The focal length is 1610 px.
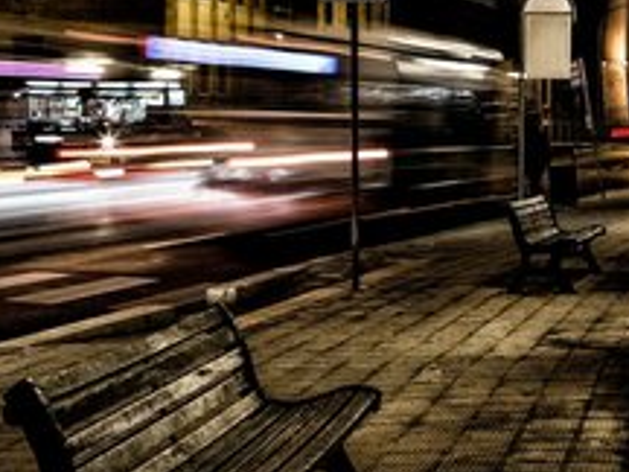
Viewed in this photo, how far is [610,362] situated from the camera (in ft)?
34.2

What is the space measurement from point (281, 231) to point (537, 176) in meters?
5.81

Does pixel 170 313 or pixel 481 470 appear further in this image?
pixel 170 313

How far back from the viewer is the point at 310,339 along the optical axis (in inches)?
469

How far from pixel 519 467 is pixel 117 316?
6.07m

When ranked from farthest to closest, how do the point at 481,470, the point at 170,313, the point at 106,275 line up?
the point at 106,275 > the point at 170,313 > the point at 481,470

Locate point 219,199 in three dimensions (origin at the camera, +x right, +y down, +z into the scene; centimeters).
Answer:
(-194, -75, 3301)

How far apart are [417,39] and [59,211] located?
356 inches

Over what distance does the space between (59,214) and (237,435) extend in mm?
22608

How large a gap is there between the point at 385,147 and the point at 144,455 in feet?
90.8

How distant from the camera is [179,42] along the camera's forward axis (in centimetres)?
3931

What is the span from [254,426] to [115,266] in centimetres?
1283

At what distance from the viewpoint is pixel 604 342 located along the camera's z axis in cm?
1142

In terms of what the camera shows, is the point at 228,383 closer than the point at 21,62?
Yes

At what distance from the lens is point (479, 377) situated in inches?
391

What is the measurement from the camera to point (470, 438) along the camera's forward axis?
8.03 m

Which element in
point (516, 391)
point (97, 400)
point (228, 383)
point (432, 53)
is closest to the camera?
point (97, 400)

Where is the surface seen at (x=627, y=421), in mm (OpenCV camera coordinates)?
(1615, 950, 8396)

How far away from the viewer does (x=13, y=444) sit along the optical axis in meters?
8.22

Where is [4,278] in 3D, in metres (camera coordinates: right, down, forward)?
(-3.35, 0.45, 17.41)

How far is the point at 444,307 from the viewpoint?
13906mm

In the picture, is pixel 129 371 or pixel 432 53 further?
pixel 432 53

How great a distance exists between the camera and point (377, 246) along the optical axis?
21.6 meters
